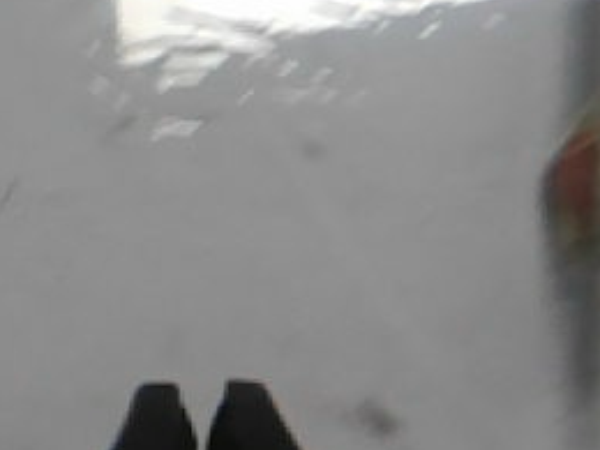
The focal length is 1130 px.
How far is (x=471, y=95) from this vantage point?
12.37 inches

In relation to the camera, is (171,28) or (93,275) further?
(171,28)

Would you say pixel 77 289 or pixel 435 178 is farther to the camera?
pixel 435 178

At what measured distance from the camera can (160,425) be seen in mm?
102

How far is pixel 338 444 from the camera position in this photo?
281mm

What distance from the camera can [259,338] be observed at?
28.5cm

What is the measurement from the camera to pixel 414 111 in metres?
0.310

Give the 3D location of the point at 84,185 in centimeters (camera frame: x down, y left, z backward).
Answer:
(-1.0, 5.6, -29.0)

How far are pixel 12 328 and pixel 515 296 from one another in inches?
5.00

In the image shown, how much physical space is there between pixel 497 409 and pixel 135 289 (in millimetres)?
94

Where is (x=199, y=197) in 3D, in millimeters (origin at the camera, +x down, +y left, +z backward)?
(-7, 26, -294)

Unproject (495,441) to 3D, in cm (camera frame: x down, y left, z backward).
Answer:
(5.2, -4.7, -28.7)

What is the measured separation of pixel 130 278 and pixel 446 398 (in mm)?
83

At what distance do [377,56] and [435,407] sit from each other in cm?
9.5

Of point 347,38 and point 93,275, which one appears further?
point 347,38

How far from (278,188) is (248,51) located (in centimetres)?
4.0

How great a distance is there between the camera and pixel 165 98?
301 millimetres

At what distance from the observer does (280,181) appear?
29.8 centimetres

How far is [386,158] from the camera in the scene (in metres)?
0.305

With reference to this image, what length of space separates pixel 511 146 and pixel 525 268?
34 millimetres

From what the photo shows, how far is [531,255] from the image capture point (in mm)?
303
